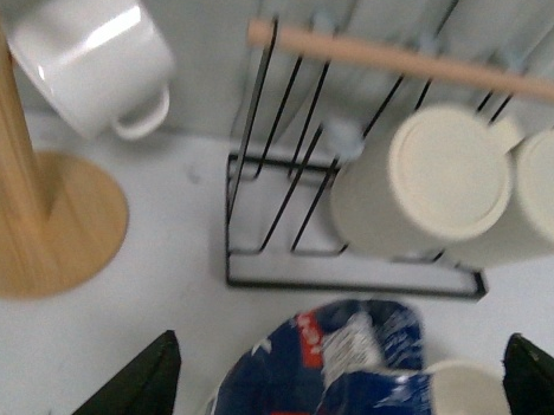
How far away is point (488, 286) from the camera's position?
1.360 ft

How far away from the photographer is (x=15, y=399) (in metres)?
0.277

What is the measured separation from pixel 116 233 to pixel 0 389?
12.3 centimetres

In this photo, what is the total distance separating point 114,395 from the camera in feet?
0.250

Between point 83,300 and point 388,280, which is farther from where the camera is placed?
point 388,280

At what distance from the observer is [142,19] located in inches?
9.79

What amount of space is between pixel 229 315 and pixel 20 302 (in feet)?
0.456

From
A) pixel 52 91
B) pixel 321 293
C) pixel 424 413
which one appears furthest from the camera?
pixel 321 293

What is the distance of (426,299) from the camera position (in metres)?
0.390

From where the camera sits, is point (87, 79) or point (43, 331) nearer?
point (87, 79)

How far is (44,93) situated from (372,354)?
20.7 centimetres

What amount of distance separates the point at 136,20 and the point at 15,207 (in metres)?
0.156

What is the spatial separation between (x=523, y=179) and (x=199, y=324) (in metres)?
0.228

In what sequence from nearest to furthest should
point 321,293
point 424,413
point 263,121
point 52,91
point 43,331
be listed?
1. point 424,413
2. point 52,91
3. point 43,331
4. point 321,293
5. point 263,121

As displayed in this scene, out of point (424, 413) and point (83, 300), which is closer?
point (424, 413)

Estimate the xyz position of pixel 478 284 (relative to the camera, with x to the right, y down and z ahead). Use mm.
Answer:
(176, 67, 403)

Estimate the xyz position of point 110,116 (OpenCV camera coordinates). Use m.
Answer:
(-0.094, -0.051, 0.273)

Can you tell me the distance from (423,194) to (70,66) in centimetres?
19.0

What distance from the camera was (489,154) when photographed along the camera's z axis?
0.842 ft

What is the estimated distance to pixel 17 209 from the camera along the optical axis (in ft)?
1.048

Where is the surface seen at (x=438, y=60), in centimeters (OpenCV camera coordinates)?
(9.5, -8.6, 27.9)

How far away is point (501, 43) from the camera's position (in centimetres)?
32.8

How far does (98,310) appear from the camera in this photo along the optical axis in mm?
321
